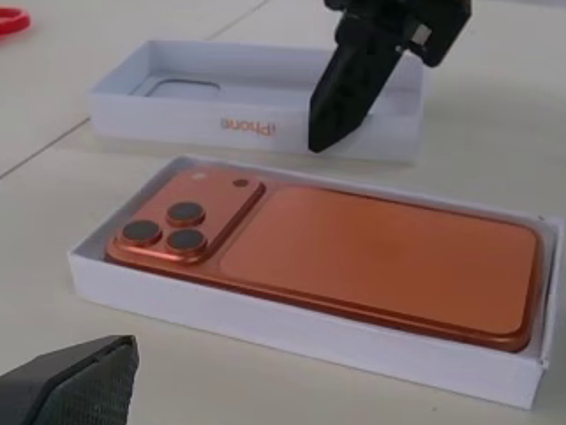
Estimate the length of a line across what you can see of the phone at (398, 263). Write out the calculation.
Real size ≈ 15.8 cm
Opposite edges: (136, 211), (540, 292)
Size in the image = √((540 − 136)² + (292 − 211)²) = 412 px
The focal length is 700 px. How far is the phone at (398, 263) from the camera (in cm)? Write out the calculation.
Distance = focal length × real size ÷ size in the image = 700 × 15.8 ÷ 412 = 26.8 cm
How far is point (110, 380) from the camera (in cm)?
9.0
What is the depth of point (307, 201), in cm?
28.9
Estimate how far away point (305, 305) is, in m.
0.24
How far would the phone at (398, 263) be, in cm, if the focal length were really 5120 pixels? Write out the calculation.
Distance = focal length × real size ÷ size in the image = 5120 × 15.8 ÷ 412 = 196.3 cm
